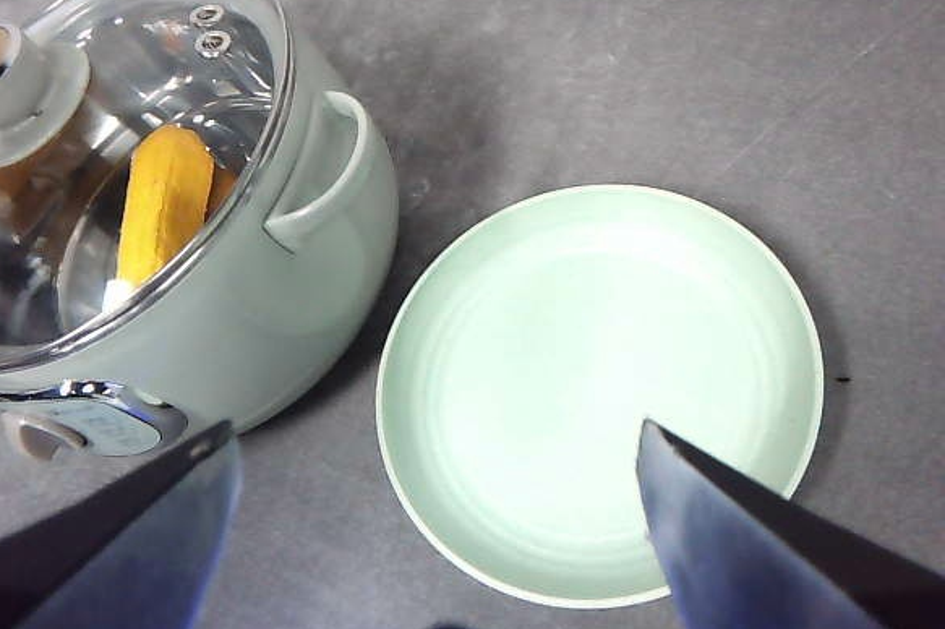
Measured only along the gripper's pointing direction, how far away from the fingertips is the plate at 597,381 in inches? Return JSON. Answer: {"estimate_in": 7.8}
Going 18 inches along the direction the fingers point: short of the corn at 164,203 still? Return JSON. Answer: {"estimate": false}
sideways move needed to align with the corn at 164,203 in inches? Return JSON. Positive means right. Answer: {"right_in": -5.7}
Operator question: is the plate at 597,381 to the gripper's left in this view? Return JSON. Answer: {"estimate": false}
